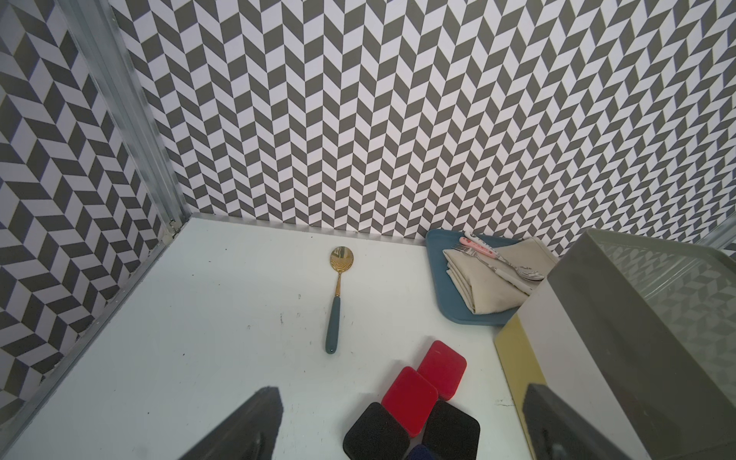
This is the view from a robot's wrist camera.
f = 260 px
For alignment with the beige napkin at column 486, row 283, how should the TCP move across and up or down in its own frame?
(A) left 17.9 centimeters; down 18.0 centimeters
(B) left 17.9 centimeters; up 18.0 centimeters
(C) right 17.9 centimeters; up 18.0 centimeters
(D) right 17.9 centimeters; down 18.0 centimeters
(D) right 17.9 centimeters; down 18.0 centimeters
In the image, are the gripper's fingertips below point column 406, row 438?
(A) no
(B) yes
(A) no
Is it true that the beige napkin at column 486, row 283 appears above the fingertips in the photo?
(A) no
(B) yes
(B) yes
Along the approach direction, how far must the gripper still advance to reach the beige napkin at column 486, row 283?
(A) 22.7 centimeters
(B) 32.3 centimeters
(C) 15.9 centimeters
(B) 32.3 centimeters
